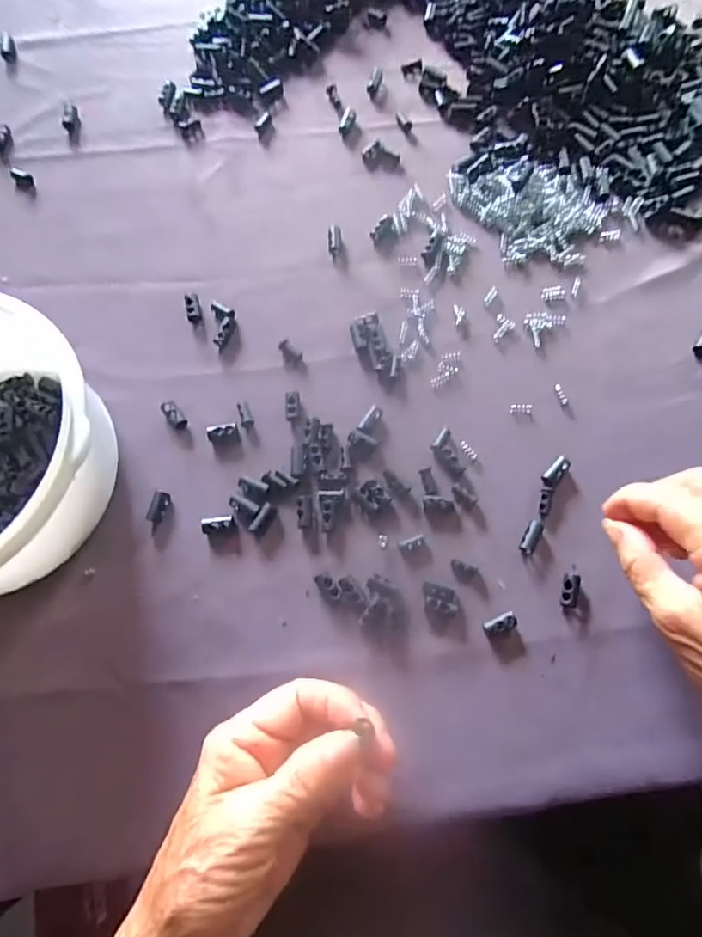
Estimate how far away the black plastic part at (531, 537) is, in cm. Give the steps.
Endpoints: (540, 520), (523, 555)
Physical size ≈ 2.3 cm
Size in the image = √((540 − 523)² + (555 − 520)²) = 39 px
Focal length ≈ 530 px
Distance = focal length × physical size ÷ size in the image = 530 × 2.3 ÷ 39 = 31.3 cm
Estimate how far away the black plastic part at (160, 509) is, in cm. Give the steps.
Endpoints: (167, 492), (152, 532)
Physical size ≈ 2.5 cm
Size in the image = √((167 − 152)² + (532 − 492)²) = 43 px
Distance = focal length × physical size ÷ size in the image = 530 × 2.5 ÷ 43 = 30.8 cm
